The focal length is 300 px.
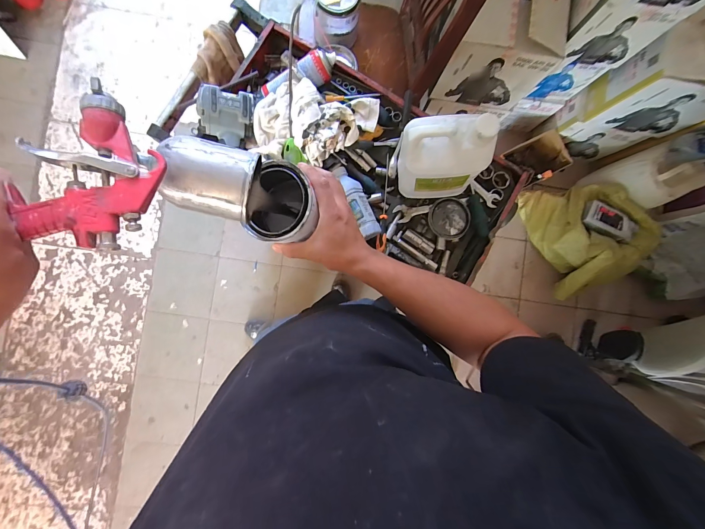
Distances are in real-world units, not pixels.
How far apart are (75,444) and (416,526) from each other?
1.941 meters

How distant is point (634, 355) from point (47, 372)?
103.22 inches

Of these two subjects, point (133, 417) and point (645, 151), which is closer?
point (645, 151)

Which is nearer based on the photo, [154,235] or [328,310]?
[328,310]

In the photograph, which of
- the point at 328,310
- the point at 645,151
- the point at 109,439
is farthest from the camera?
the point at 109,439

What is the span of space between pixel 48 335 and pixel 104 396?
0.391 metres

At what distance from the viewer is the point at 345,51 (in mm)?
1005

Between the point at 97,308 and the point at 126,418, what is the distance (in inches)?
21.23

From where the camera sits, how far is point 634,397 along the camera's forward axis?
93.2 centimetres

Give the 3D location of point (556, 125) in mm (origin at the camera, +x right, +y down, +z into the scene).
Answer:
(925, -628, 1359)

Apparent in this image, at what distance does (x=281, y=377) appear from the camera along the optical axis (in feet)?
0.971

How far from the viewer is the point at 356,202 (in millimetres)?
646

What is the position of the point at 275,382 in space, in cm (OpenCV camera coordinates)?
(-7.5, 11.5, 29.3)

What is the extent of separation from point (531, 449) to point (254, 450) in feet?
0.656

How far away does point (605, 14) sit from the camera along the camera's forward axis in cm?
84.5

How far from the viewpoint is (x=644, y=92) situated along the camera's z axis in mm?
1021

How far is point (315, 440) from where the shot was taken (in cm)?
23.0

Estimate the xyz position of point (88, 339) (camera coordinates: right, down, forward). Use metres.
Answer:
(-1.240, 0.350, 1.409)

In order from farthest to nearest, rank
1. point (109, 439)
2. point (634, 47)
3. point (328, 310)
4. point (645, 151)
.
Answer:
point (109, 439) > point (645, 151) > point (634, 47) > point (328, 310)

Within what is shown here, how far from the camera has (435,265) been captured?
0.704 m

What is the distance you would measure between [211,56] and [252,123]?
0.196 metres

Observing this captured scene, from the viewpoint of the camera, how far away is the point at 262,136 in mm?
648

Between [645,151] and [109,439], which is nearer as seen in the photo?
[645,151]
